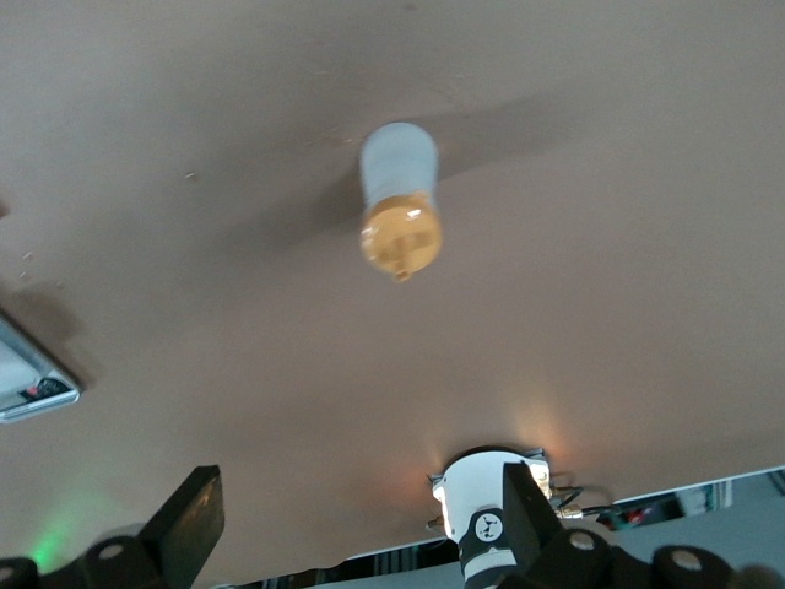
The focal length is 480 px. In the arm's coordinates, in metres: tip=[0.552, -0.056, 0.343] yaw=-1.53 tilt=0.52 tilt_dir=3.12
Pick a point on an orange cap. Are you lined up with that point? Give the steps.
Orange cap: at (401, 237)
Going straight down, the gripper lands at: (384, 214)
Error right in the picture: about 0.011 m
Error up in the picture: about -0.015 m
Picture right, in the arm's axes = (cos(yaw), sin(yaw)) = (cos(-1.53), sin(-1.53)) = (0.041, -0.999)
Picture up, in the arm's axes = (-sin(yaw), cos(yaw)) = (0.999, 0.041)
Move = error right * picture right + error up * picture up = 0.011 * (0.041, -0.999) + (-0.015) * (0.999, 0.041) = (-0.015, -0.012) m
Goal = tip + move = (0.552, -0.056) + (-0.015, -0.012) = (0.537, -0.068) m
Distance to move = sqrt((-0.015)^2 + (-0.012)^2) = 0.019 m
Lined up (within 0.02 m)? 0.019 < 0.02, so yes
